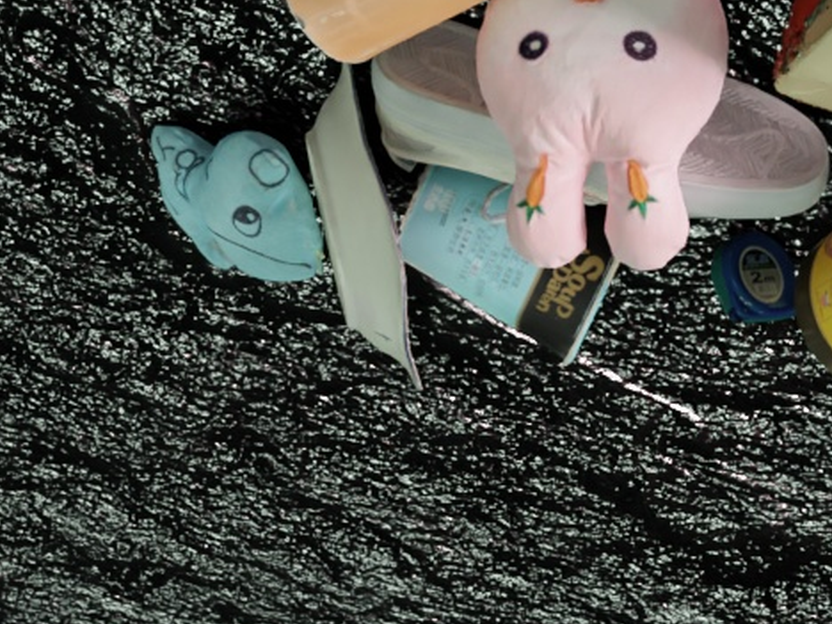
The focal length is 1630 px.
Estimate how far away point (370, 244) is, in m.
0.883
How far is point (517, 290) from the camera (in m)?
0.876
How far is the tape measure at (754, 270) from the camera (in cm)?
94.9
